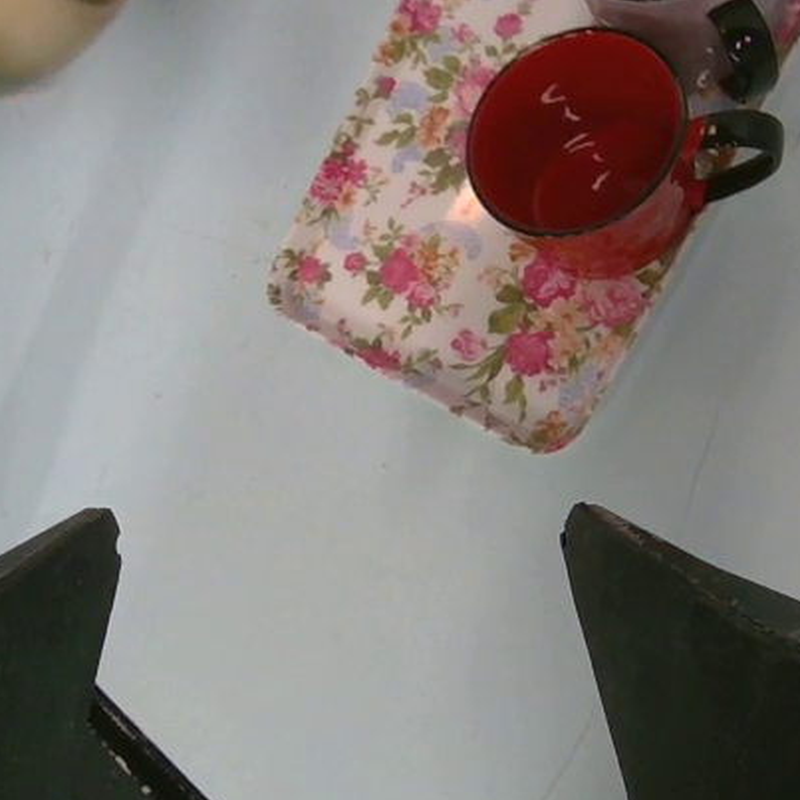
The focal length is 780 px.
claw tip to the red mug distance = 297 mm.
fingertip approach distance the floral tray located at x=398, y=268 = 272 mm.
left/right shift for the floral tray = Right 31 mm.
